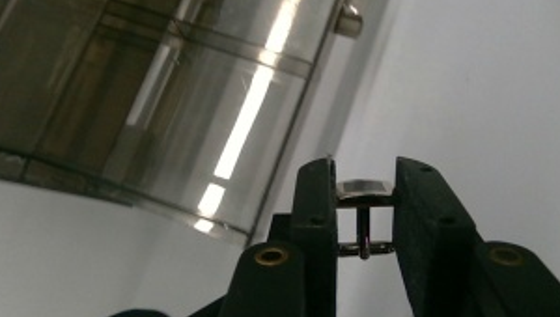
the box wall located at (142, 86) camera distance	19.4 centimetres
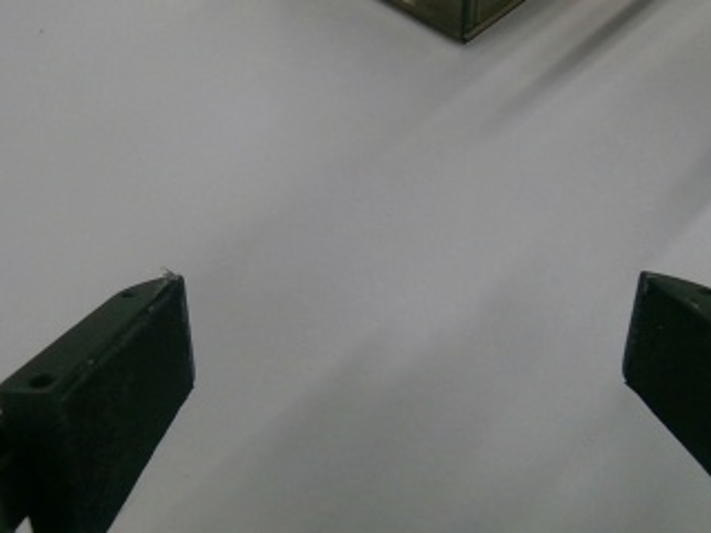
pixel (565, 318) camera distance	13.9 centimetres
